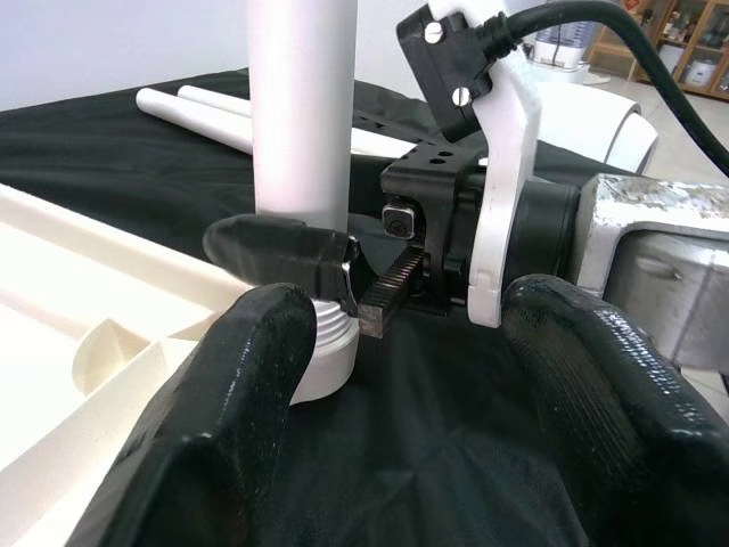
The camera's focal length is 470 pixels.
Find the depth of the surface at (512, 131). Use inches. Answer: Close to 5.2 inches.
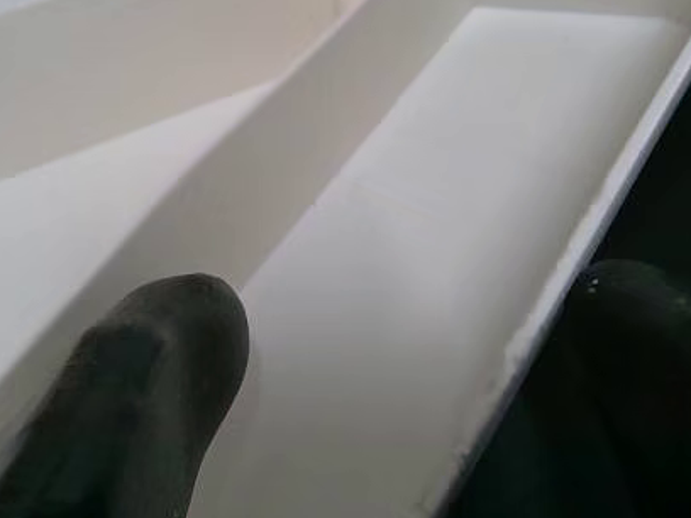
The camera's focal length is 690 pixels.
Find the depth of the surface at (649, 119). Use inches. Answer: Close to 4.3 inches.
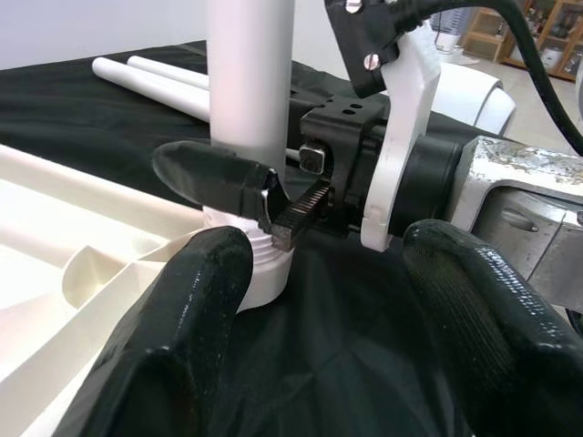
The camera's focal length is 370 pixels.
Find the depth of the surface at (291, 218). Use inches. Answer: Close to 5.6 inches.
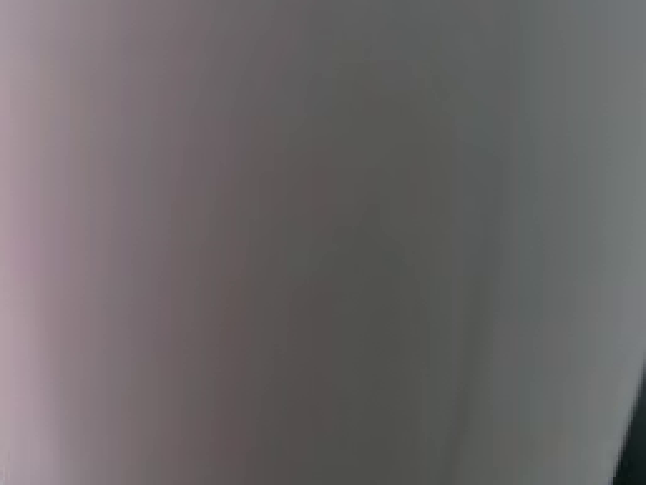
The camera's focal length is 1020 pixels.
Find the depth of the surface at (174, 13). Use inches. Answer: Close to 1.8 inches.
